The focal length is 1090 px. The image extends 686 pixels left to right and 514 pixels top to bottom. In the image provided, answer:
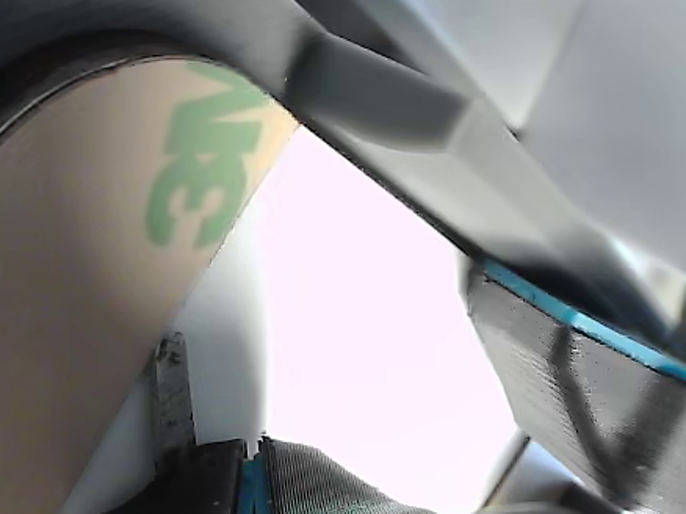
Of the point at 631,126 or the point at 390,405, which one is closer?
the point at 390,405

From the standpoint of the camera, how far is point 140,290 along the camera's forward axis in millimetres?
103

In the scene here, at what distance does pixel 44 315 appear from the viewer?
9.5 cm

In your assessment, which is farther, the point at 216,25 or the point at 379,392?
the point at 379,392

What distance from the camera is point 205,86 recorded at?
9.7 centimetres

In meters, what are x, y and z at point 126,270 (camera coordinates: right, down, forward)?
(-0.020, 0.001, 0.100)

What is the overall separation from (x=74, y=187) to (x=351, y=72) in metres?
0.035

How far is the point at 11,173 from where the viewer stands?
85 millimetres

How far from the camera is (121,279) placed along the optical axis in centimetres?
10.0

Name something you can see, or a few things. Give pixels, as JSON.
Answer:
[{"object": "peach protective film", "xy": [71, 292]}]

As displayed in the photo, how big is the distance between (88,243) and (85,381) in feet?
0.051

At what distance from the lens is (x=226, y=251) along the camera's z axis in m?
0.111

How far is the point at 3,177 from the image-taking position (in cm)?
8.5

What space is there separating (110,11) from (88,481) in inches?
1.94

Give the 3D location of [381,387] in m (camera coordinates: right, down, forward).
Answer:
(0.005, 0.018, 0.145)

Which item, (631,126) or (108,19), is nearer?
(108,19)

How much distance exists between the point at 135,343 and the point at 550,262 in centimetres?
5.5

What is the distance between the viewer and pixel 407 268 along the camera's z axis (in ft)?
0.449
